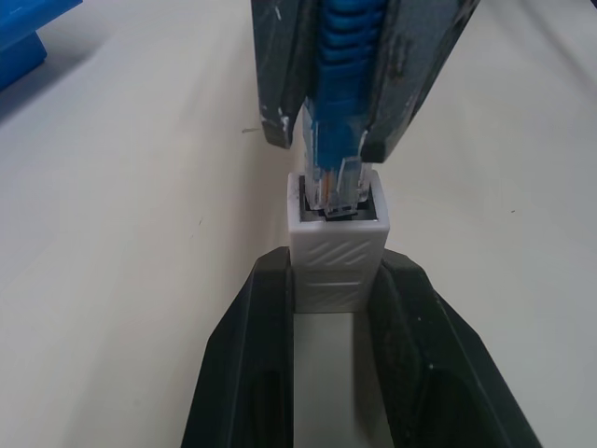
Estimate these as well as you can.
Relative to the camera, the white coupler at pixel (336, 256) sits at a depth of 0.08 m.
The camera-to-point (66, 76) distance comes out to 0.18 m.
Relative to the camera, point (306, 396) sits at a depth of 0.09 m.
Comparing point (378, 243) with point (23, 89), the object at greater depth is point (23, 89).
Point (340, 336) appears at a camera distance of 0.09 m.
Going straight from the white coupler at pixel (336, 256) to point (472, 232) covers 0.06 m.
